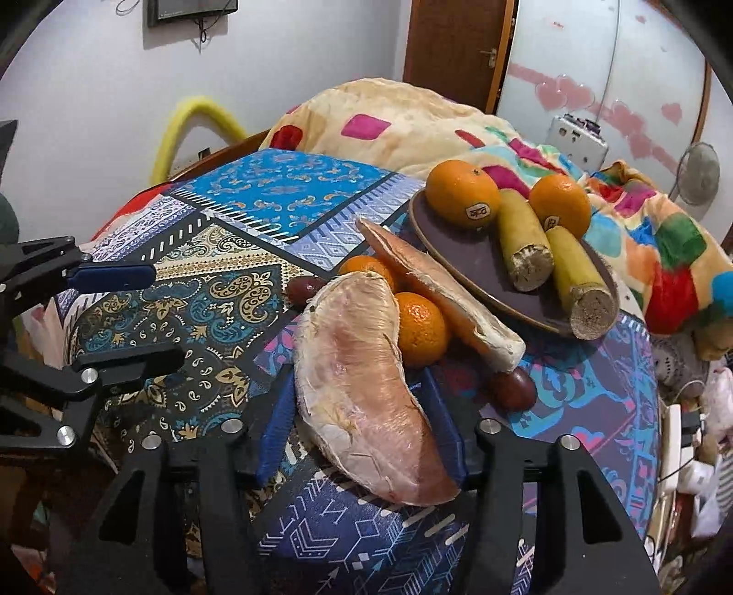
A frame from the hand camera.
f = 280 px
Depth estimate for the spot at 472,79, please. A rough figure will do.
Answer: Roughly 1726 millimeters from the viewpoint.
need distance the spot at 200,302 to the spot at 472,79
A rough figure will do.
Answer: About 2719 millimeters apart.
Looking at this photo, is the spot at 294,258 or the spot at 508,316 farther from where the picture was taken?
Answer: Probably the spot at 294,258.
